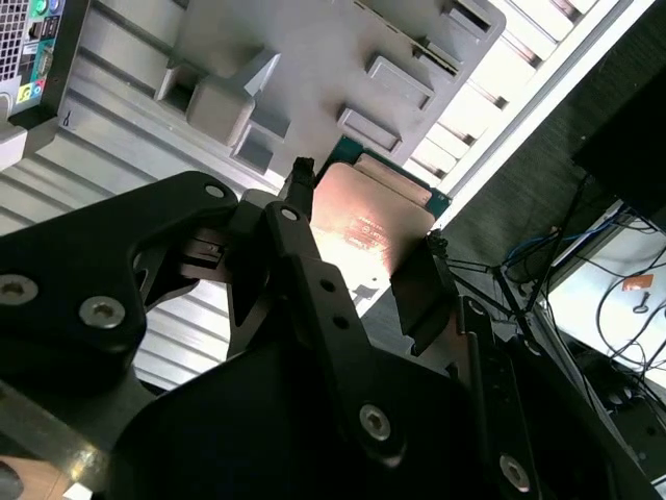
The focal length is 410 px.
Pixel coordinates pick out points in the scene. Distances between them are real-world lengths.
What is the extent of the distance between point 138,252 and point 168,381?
1.811ft

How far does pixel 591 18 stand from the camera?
12.56 inches

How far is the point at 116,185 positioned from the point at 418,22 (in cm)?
31.7

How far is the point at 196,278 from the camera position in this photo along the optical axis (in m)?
0.10

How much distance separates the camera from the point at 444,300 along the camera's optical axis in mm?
126

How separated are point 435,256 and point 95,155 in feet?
1.22

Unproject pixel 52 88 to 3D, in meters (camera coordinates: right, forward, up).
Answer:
(-0.232, 0.340, 0.133)

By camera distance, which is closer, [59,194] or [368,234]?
[368,234]

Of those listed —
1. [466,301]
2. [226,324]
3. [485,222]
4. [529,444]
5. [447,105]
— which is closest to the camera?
[529,444]

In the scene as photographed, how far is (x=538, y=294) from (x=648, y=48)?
71.5 centimetres

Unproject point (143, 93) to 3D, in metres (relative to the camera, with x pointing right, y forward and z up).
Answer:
(-0.164, 0.358, 0.135)

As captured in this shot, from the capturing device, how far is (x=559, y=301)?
139.8cm

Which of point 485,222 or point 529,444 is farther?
point 485,222

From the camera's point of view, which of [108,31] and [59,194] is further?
[59,194]

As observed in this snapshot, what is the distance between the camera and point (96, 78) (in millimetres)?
352

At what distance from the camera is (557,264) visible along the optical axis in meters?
1.32

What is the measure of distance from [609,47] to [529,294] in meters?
1.33

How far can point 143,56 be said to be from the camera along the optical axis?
0.34 m

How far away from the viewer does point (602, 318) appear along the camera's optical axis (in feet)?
4.72

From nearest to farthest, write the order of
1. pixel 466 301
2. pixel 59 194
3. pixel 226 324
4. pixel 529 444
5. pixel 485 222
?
pixel 529 444 → pixel 466 301 → pixel 59 194 → pixel 226 324 → pixel 485 222

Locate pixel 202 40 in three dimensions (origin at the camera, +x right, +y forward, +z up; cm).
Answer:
(-10.3, 32.8, 16.7)

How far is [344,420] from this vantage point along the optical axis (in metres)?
0.06

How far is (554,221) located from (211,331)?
1.28 metres
